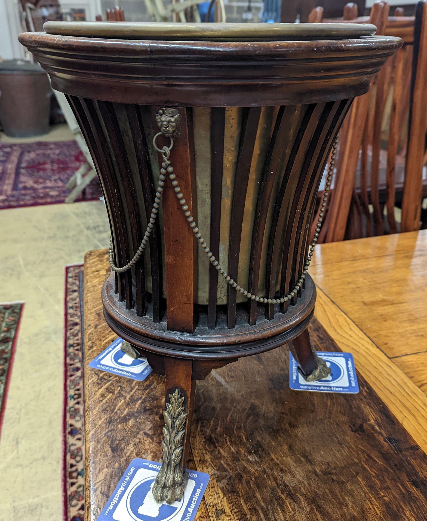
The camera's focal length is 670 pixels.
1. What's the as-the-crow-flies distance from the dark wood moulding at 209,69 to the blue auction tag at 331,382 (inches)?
approximately 20.5 in
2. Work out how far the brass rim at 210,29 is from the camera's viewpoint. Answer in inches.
approximately 24.2 in
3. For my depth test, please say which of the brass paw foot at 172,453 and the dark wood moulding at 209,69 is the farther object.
the brass paw foot
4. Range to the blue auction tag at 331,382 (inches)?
approximately 37.5 in
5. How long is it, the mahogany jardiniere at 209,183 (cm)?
approximately 47.9 cm
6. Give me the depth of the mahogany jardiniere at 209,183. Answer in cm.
approximately 68.1 cm
